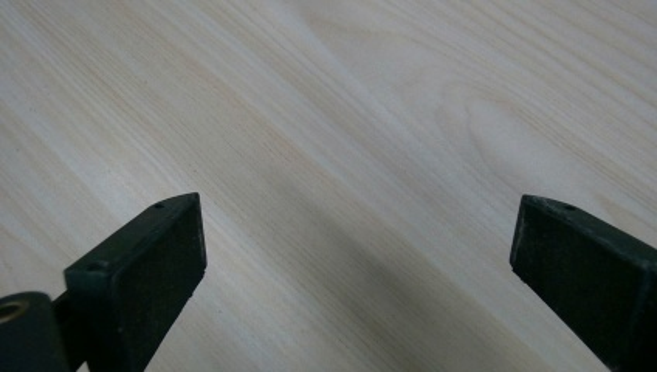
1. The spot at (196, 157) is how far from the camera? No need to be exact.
157 millimetres.
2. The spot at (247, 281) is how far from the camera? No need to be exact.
144 millimetres.
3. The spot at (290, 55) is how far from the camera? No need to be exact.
166 millimetres.
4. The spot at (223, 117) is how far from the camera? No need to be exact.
161 millimetres.
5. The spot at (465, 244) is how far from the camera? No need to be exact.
143 millimetres.
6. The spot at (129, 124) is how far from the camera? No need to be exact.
163 millimetres.
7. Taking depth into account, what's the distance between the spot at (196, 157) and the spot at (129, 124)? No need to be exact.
39 millimetres.
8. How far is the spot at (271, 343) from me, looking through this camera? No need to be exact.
139 millimetres.
